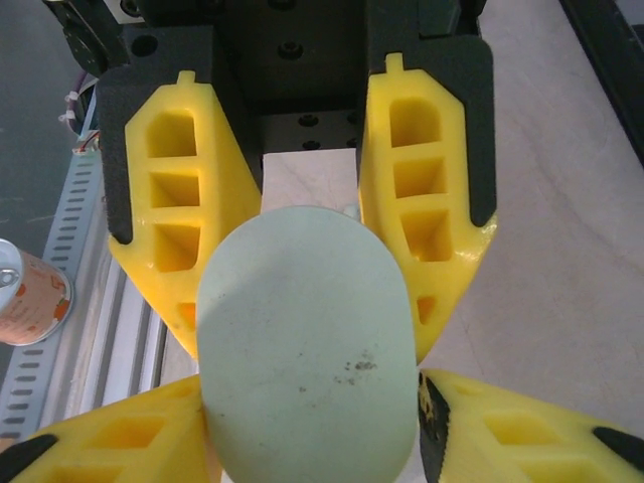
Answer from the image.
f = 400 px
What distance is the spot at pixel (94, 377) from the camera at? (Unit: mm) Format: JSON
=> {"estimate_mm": 328}
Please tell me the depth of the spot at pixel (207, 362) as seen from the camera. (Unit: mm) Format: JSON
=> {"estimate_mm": 73}
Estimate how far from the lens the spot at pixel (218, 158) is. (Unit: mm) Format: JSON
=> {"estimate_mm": 85}
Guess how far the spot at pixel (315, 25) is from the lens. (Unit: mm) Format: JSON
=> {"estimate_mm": 95}
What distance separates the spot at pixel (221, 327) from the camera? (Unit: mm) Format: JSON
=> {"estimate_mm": 72}
